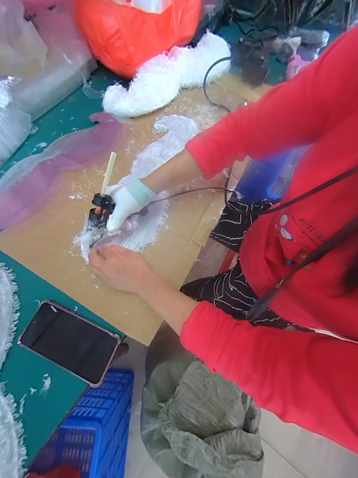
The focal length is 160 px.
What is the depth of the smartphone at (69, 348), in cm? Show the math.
Edge pixels: (29, 322), (110, 364)
Real size across the line of sight: about 16.1 cm
Size in the image = sqrt((110 - 29)^2 + (364 - 322)^2) = 91 px
Depth = focal length * real size / size in the image = 160 * 16.1 / 91 = 28.3 cm
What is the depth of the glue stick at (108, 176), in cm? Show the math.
Edge pixels: (114, 152), (101, 195)
Real size across the line of sight: about 7.3 cm
Size in the image = sqrt((114 - 101)^2 + (195 - 152)^2) = 45 px
Depth = focal length * real size / size in the image = 160 * 7.3 / 45 = 26.0 cm
